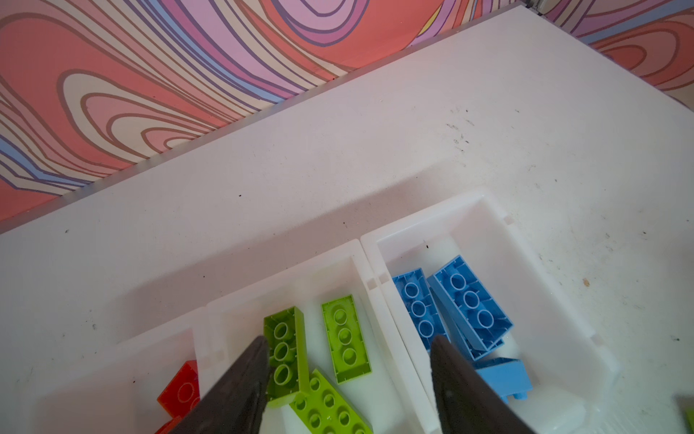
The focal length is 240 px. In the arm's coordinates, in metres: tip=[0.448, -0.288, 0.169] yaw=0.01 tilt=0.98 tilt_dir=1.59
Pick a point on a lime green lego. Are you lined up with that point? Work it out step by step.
Lime green lego: pixel (348, 348)
Where the gripper would land, going straight down: (350, 356)
Offset right in the picture ≈ -0.002 m
Offset up in the picture ≈ 0.005 m
Picture right, in the arm's axes = (cos(yaw), sin(yaw)) = (cos(0.01), sin(0.01)) = (1.000, 0.010)
Picture up, in the arm's axes = (-sin(yaw), cos(yaw)) = (-0.010, 1.000)
Move = offset right × picture right + offset up × picture up = -0.002 × (1.000, 0.010) + 0.005 × (-0.010, 1.000) = (-0.002, 0.005) m
Target = tip + move = (0.448, -0.288) + (-0.002, 0.005) = (0.446, -0.283) m
Length of the move = √((-0.002)² + 0.005²) = 0.005 m
Lined up (within 0.02 m)? 0.005 < 0.02, so yes
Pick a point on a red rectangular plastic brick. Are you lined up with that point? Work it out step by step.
Red rectangular plastic brick: pixel (179, 396)
Where the gripper would land, going straight down: (350, 356)
Offset right in the picture ≈ -0.139 m
Offset up in the picture ≈ -0.027 m
Picture right, in the arm's axes = (cos(yaw), sin(yaw)) = (cos(0.01), sin(0.01)) = (1.000, 0.010)
Picture up, in the arm's axes = (-sin(yaw), cos(yaw)) = (-0.010, 1.000)
Move = offset right × picture right + offset up × picture up = -0.139 × (1.000, 0.010) + (-0.027) × (-0.010, 1.000) = (-0.139, -0.028) m
Target = tip + move = (0.448, -0.288) + (-0.139, -0.028) = (0.309, -0.316) m
Length of the move = √((-0.139)² + (-0.028)²) = 0.142 m
Lined up (within 0.02 m)? 0.142 ≥ 0.02, so no
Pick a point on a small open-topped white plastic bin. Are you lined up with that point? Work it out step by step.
Small open-topped white plastic bin: pixel (466, 226)
Where the gripper would land, going straight down: (350, 356)
Offset right in the picture ≈ 0.115 m
Offset up in the picture ≈ 0.103 m
Picture right, in the arm's axes = (cos(yaw), sin(yaw)) = (cos(0.01), sin(0.01)) = (1.000, 0.010)
Picture up, in the arm's axes = (-sin(yaw), cos(yaw)) = (-0.010, 1.000)
Move = offset right × picture right + offset up × picture up = 0.115 × (1.000, 0.010) + 0.103 × (-0.010, 1.000) = (0.114, 0.104) m
Target = tip + move = (0.448, -0.288) + (0.114, 0.104) = (0.562, -0.184) m
Length of the move = √(0.114² + 0.104²) = 0.154 m
Lined up (within 0.02 m)? 0.154 ≥ 0.02, so no
